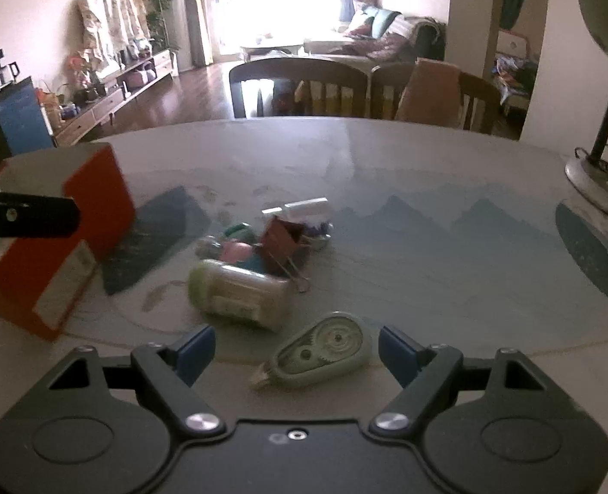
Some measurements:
**Question:** Roughly how much farther back than the correction tape dispenser at pixel [327, 351] is the red binder clip at pixel [284, 232]?
**Answer:** 41 mm

**Question:** Order the worktop at pixel [435, 262] and the green-capped jar at pixel [241, 295] by distance to the camera: which is closest?
**Answer:** the green-capped jar

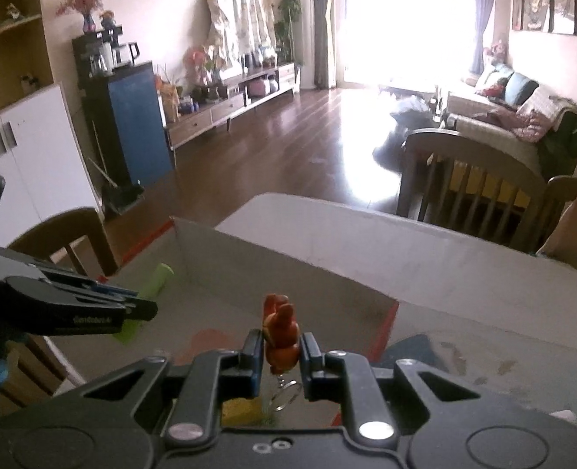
**Question:** Roughly how much farther back than the point at [213, 205] is the point at [255, 154]?
**Answer:** 599 mm

**Question:** Order the red rooster keychain at pixel [280, 329] and the green tube at pixel [157, 279] by distance to the camera: which is closest?
**Answer:** the red rooster keychain

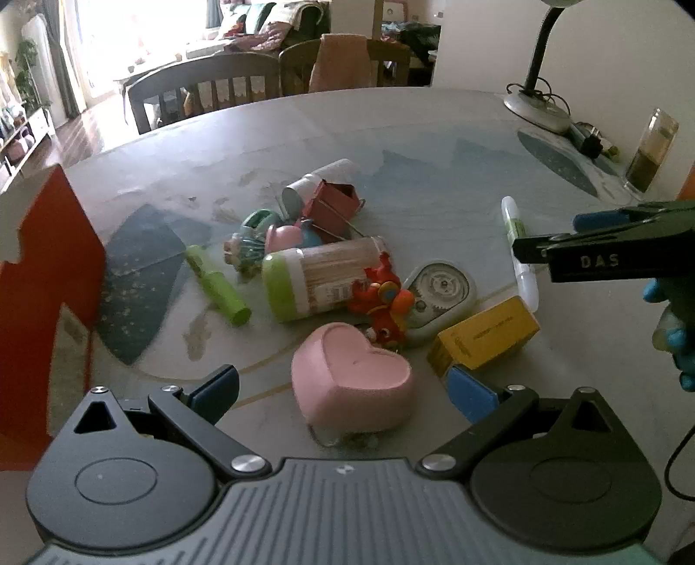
**Question:** Order the point at [552, 54] and the pink heart-shaped dish at pixel [351, 385] by distance to the camera: which is closest?
**Answer:** the pink heart-shaped dish at pixel [351, 385]

